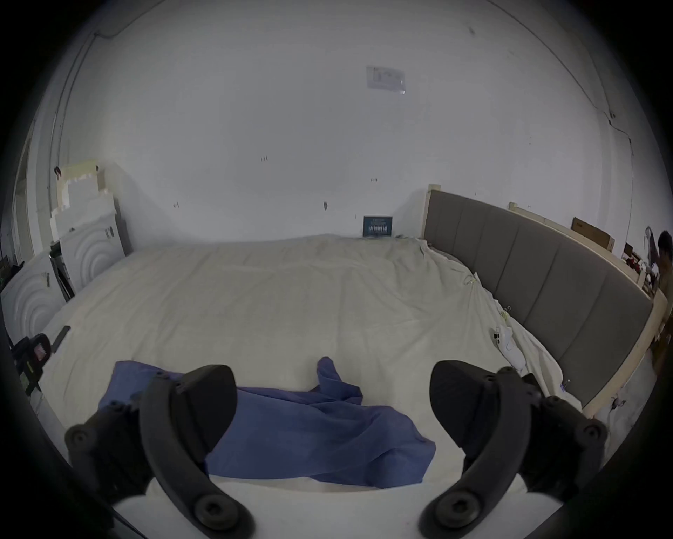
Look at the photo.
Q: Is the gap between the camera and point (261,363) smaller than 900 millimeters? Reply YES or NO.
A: YES
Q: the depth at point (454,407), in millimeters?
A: 63 millimeters
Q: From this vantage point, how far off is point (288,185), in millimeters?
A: 1016 millimeters
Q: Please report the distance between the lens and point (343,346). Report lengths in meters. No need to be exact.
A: 0.42 meters
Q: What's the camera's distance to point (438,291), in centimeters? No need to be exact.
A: 59 centimeters
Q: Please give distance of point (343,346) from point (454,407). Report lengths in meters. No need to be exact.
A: 0.38 meters
